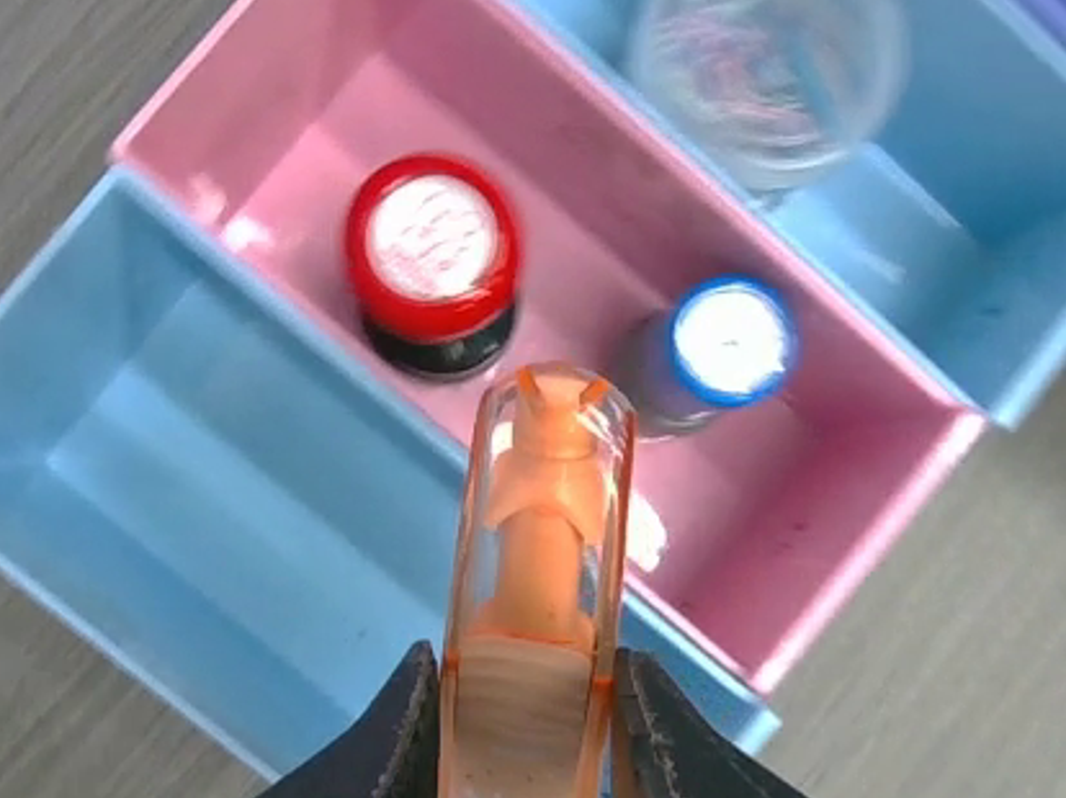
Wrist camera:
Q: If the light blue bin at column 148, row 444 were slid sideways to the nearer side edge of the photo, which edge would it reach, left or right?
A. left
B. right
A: A.
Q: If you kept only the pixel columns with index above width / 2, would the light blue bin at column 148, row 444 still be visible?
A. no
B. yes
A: A.
